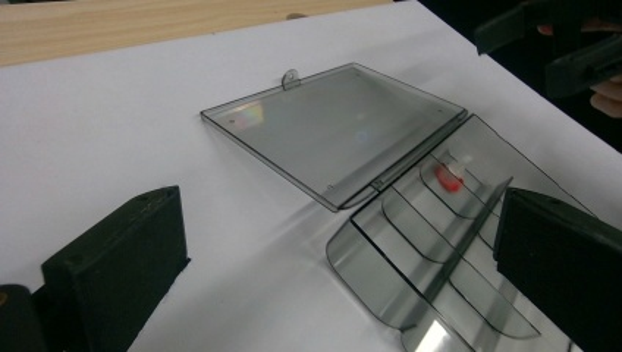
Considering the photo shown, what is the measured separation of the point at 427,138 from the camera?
227 mm

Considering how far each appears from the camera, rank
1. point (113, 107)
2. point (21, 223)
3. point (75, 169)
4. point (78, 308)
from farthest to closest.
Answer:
point (113, 107)
point (75, 169)
point (21, 223)
point (78, 308)

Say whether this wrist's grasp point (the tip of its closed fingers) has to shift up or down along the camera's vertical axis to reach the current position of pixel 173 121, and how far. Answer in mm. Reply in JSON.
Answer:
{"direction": "up", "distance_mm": 45}

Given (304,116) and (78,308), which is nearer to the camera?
(78,308)

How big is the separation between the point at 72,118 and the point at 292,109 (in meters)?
0.15

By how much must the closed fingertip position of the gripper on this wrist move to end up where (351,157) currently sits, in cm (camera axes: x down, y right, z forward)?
(-2.2, 2.2, 13.8)

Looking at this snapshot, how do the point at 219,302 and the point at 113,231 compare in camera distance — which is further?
the point at 219,302

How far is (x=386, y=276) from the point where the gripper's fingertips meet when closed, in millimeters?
67

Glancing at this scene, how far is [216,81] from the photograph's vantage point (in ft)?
0.82

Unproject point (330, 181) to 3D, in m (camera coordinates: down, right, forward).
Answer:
(0.004, 0.014, 0.230)

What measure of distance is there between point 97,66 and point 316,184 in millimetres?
172

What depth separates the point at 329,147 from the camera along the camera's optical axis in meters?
0.25

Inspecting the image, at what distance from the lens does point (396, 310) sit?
0.17 meters

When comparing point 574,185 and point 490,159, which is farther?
point 574,185

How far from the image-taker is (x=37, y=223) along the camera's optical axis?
0.496 ft

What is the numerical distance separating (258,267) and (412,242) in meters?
0.11

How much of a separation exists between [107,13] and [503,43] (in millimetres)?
354

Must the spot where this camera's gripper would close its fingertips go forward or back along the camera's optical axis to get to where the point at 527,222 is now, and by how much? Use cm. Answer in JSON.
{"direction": "back", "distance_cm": 4.2}

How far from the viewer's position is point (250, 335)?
155 mm

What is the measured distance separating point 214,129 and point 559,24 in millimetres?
279

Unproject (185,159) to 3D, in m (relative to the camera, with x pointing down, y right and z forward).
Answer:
(-0.011, -0.079, 0.200)

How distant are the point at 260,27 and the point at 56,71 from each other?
18.1cm

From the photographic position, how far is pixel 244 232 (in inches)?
7.28

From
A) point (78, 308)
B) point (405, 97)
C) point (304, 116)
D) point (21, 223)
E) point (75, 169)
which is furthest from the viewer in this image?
point (405, 97)

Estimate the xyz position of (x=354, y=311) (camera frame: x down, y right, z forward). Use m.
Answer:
(0.077, 0.024, 0.180)

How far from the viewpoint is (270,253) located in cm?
18.3

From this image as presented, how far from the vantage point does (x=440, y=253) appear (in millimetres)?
208
